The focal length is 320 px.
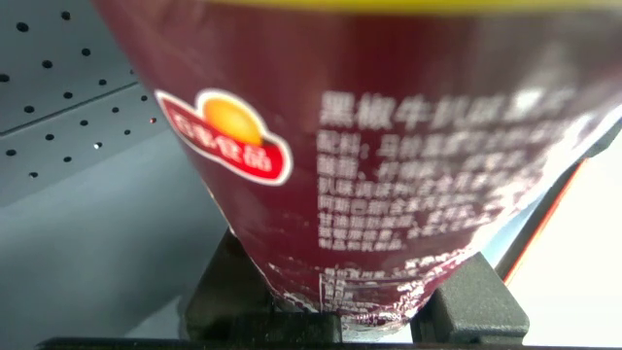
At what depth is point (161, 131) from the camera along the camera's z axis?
304 millimetres

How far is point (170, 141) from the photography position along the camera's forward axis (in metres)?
0.30

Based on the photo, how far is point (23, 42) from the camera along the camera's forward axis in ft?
0.65

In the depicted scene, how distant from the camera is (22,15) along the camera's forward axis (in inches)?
7.49
